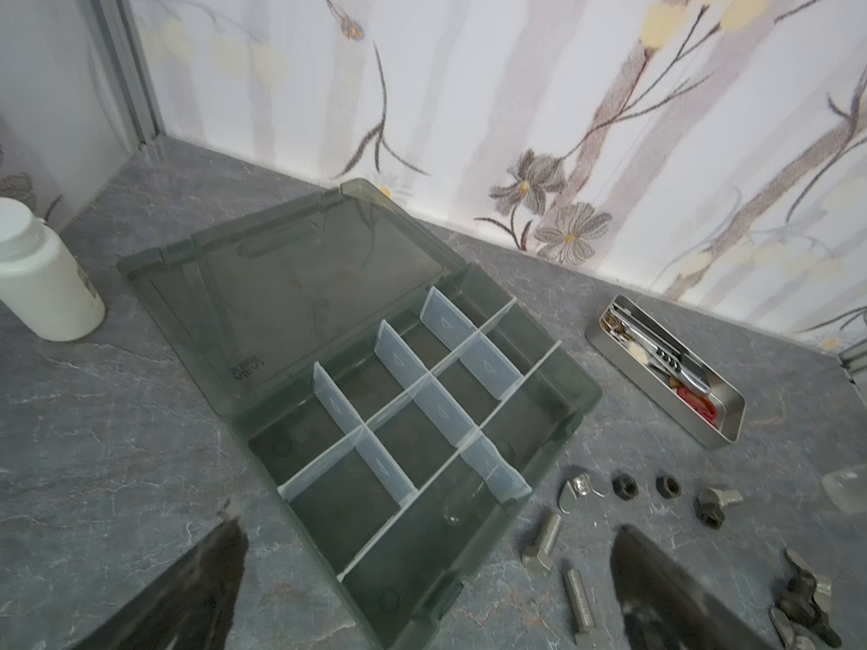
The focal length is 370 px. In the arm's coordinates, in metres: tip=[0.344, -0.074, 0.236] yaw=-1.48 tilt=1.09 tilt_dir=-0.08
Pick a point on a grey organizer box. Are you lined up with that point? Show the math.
Grey organizer box: at (388, 367)
Where the gripper would land if lowered vertically: (336, 578)
Gap right in the image ≈ 0.038 m
Gap up in the image ≈ 0.170 m
Image right, in the arm's axes = (cos(yaw), sin(yaw)) = (cos(-1.48), sin(-1.48)) = (0.091, -0.996)
Image up, in the arm's axes = (-sin(yaw), cos(yaw)) = (0.996, 0.091)
Move = gap right · image right + gap up · image up = 0.038 · (0.091, -0.996) + 0.170 · (0.996, 0.091) = (0.173, -0.022) m
Goal = tip + move = (0.344, -0.074) + (0.173, -0.022) = (0.517, -0.096) m
Length of the move = √(0.173² + (-0.022)²) = 0.174 m
Lined up (within 0.02 m)? 0.174 ≥ 0.02, so no
